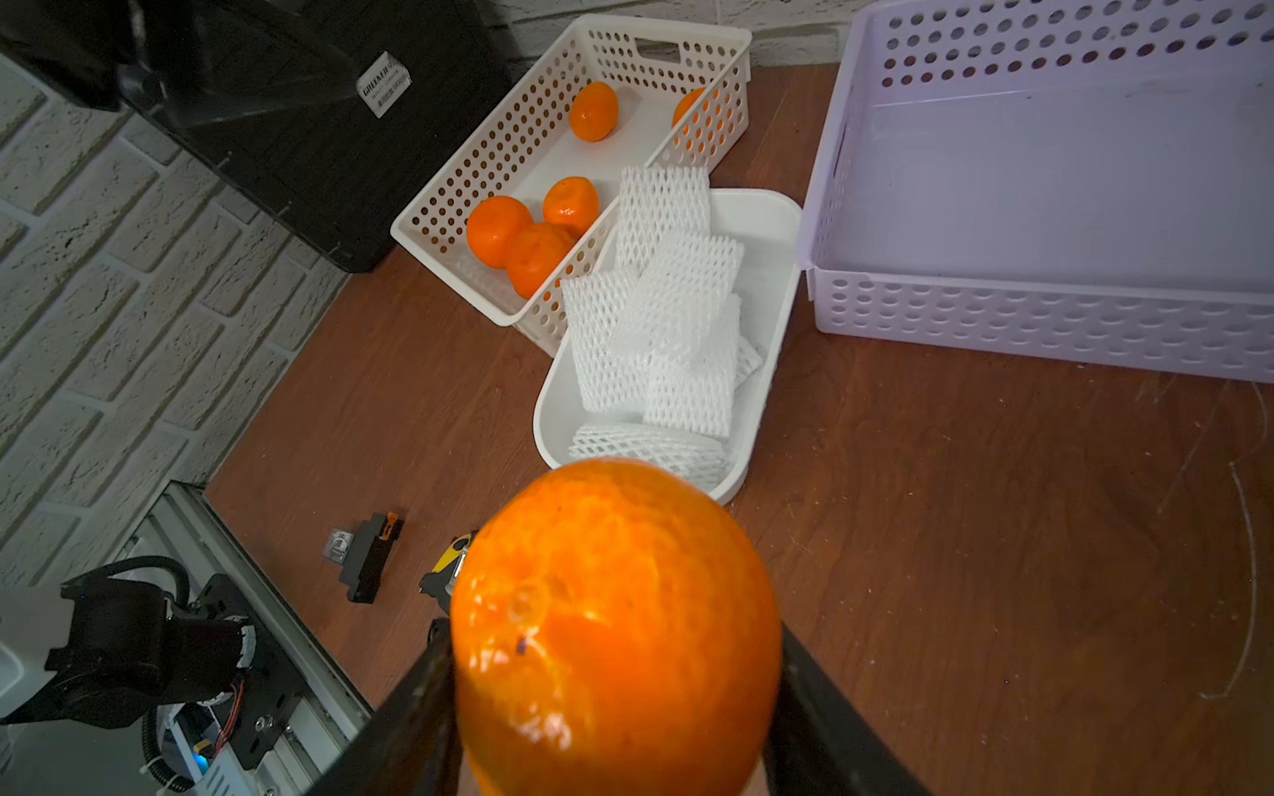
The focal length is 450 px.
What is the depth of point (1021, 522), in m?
0.257
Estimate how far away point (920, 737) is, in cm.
23.8
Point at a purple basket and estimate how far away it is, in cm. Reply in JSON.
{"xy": [1042, 197], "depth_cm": 32.2}
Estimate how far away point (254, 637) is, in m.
0.424
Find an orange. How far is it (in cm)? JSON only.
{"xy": [617, 631], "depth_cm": 6.6}
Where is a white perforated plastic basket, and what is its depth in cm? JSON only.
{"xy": [657, 59], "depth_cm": 50.4}
